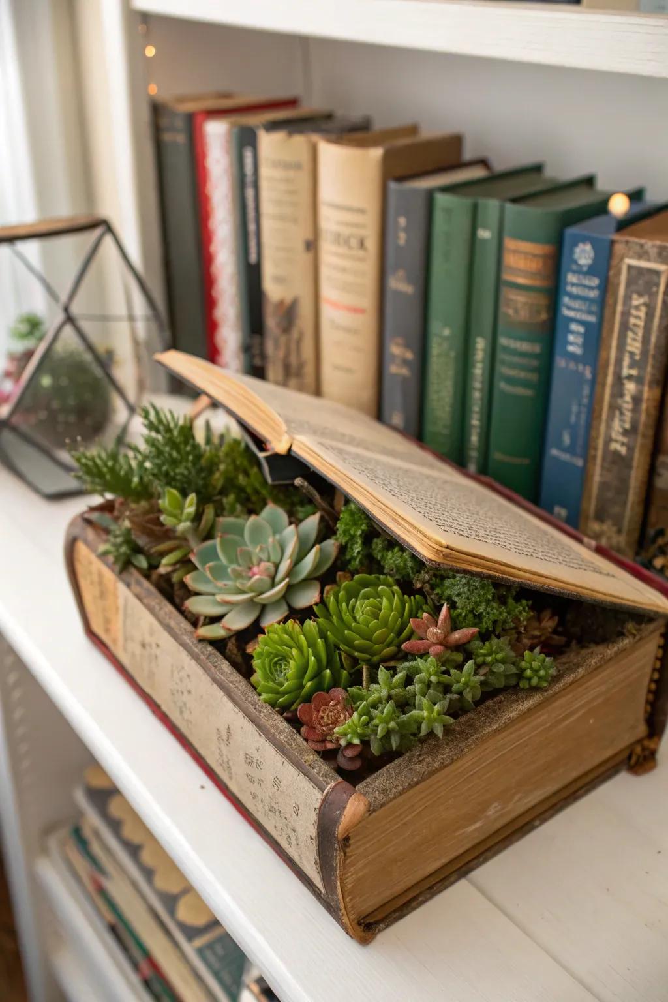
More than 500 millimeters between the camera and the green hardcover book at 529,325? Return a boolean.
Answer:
True
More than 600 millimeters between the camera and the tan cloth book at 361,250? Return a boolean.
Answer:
True
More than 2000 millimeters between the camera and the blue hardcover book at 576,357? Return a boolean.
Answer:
False
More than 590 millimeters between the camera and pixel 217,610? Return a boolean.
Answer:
True
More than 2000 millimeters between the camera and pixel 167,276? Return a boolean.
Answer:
False
